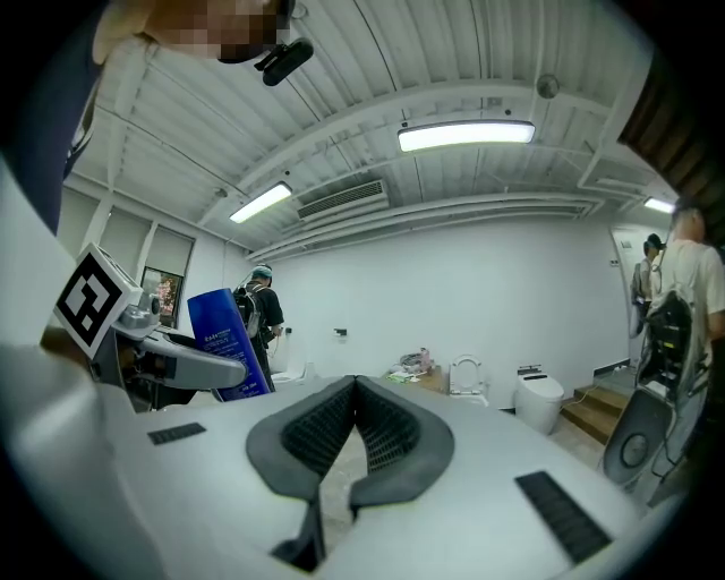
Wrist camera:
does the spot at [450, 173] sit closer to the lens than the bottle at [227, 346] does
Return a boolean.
False

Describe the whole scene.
A fisheye view from a gripper shows a white-walled room with toilets along the far wall and a small set of wooden steps. Several people wearing backpack-like gear are standing around the room. A dark gripper is in the foreground, with a blue container and a cube bearing a black and white marker to the left.

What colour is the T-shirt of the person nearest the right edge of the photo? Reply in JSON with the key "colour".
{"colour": "white"}

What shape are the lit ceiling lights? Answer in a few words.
Long, narrow rectangles

